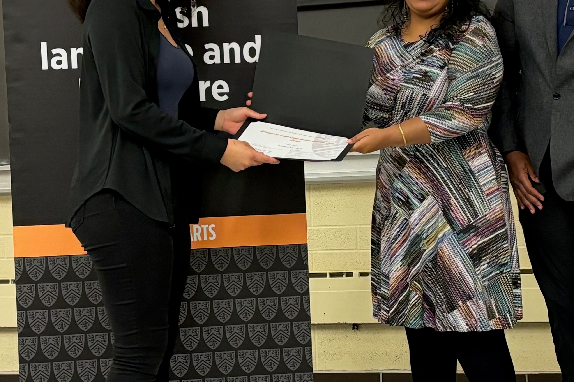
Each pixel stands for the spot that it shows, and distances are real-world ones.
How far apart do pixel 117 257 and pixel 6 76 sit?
79 centimetres

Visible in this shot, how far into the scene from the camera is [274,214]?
258 centimetres

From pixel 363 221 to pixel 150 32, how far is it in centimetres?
182

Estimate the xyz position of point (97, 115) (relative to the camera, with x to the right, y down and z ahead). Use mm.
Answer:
(-452, -181, 2215)

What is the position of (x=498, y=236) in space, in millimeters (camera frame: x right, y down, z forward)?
(582, 125, 2451)

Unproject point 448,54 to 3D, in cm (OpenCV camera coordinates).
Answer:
(44, -37, 246)

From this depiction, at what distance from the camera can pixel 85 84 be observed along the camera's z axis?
2.23 meters

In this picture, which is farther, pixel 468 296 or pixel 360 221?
pixel 360 221

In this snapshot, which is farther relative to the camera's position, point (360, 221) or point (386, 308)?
point (360, 221)

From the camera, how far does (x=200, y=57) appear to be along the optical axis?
257 cm

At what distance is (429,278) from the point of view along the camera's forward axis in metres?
2.47

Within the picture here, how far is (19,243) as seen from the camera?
258cm

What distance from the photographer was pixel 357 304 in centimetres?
386

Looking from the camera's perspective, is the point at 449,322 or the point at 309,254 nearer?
the point at 449,322

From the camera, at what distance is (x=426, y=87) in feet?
8.12

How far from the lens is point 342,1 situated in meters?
3.76

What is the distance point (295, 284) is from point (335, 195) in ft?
4.45

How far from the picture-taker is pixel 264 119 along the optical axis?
2.37m

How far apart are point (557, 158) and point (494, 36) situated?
1.28 ft

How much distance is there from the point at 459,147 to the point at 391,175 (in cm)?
21

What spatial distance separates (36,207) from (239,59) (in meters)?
0.70
